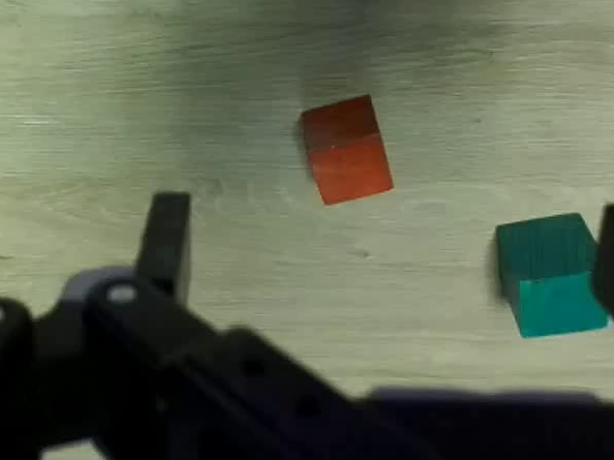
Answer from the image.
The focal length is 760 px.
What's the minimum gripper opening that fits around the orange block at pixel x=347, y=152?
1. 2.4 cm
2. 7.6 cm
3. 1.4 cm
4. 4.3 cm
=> 4
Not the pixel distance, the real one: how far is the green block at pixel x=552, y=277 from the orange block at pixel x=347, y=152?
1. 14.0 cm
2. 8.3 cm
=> 1
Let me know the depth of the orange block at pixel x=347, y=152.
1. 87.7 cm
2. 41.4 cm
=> 2
